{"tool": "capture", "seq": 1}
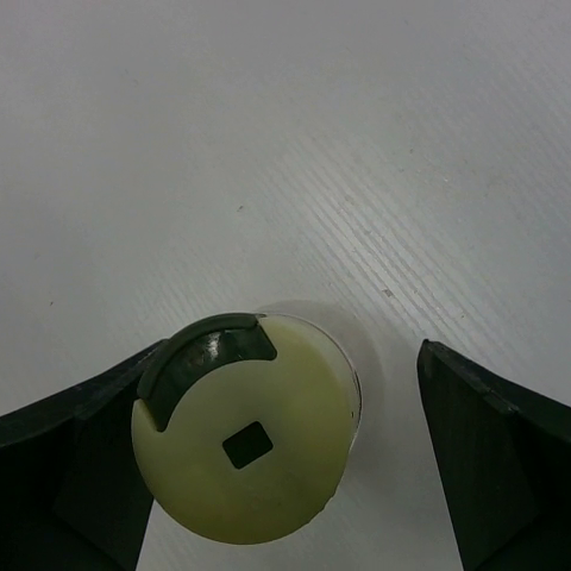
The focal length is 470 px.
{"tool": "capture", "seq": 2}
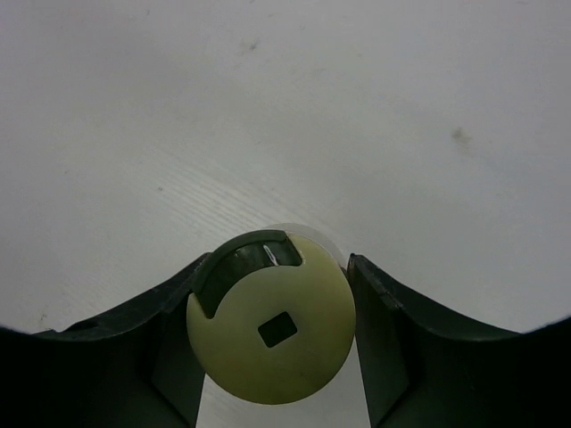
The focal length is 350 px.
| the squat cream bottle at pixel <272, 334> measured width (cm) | 5 |
